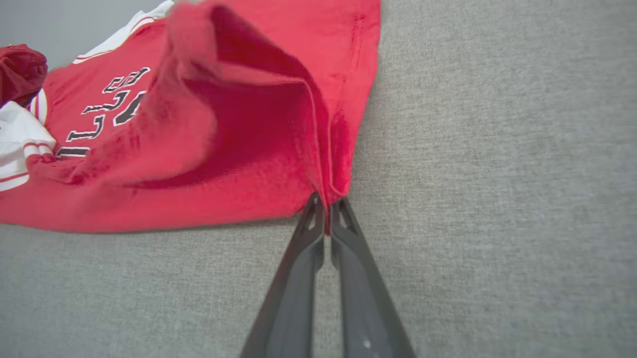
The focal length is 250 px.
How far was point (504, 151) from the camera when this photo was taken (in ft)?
0.37

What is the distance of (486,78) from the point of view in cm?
13.0

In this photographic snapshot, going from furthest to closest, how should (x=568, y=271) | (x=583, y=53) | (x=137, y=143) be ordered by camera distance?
1. (x=137, y=143)
2. (x=583, y=53)
3. (x=568, y=271)

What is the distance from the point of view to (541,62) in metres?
0.12

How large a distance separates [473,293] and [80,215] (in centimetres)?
24.2

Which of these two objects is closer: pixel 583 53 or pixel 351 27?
pixel 583 53

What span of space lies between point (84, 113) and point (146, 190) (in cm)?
17.0

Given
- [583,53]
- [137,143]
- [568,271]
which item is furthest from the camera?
[137,143]

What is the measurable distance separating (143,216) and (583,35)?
0.28m

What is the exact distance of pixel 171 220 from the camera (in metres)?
0.15

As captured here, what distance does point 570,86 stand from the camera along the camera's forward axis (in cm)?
11.5

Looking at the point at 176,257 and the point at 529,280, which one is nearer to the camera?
the point at 529,280

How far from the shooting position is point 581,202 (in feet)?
0.31

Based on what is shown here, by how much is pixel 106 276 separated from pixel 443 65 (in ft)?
0.80

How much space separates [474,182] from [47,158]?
34.1cm

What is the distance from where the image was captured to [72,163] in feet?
0.64

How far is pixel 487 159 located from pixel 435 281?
6.0cm

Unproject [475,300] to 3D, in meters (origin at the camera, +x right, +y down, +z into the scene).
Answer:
(0.061, 0.047, 0.094)

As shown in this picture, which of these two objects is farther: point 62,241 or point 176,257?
point 62,241

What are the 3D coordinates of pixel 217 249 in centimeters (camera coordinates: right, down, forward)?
(-5.5, 3.9, 13.4)

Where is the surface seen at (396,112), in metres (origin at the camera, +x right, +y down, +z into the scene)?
(0.043, -0.037, 0.137)

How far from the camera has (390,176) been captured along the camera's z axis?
4.83 inches

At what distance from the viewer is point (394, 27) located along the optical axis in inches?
6.61
